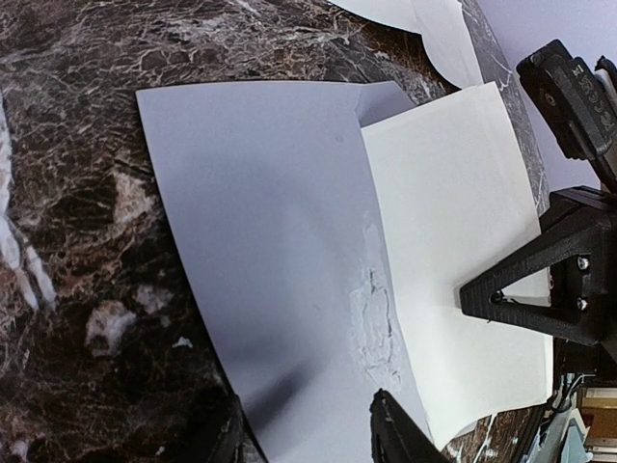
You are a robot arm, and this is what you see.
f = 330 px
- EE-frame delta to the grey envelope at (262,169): 0.016 m to the left; 0.061 m up; 0.049 m forward.
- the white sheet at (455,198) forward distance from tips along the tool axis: 0.069 m.
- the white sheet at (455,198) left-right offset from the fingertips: 0.067 m to the right.
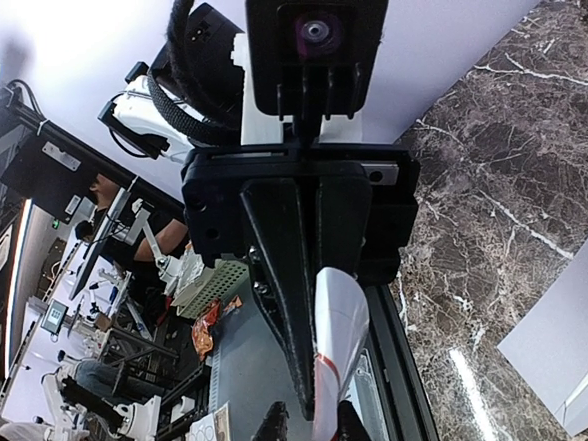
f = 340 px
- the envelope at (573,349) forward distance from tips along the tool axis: 0.105 m.
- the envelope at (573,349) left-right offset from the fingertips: 0.232 m to the right.
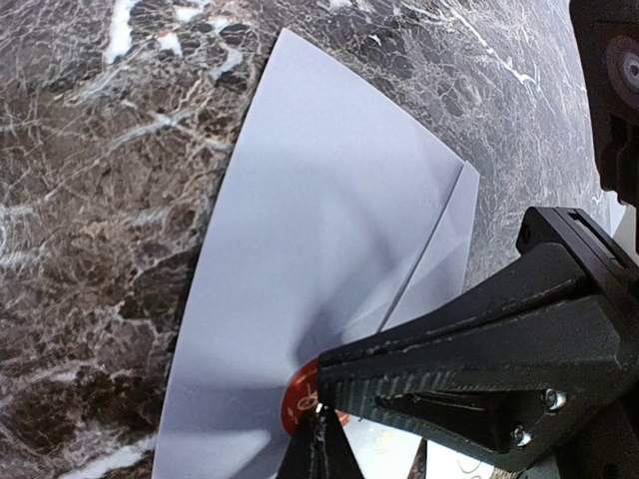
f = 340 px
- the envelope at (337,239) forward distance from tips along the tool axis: 0.030 m.
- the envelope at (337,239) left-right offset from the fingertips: 0.005 m to the right.
